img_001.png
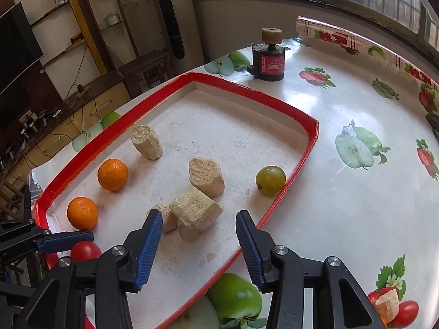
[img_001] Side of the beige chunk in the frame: left.
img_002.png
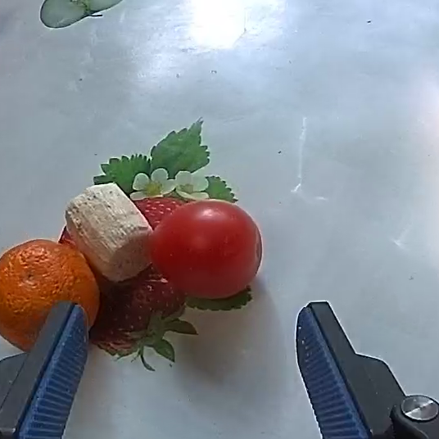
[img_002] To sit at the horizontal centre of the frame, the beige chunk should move right.
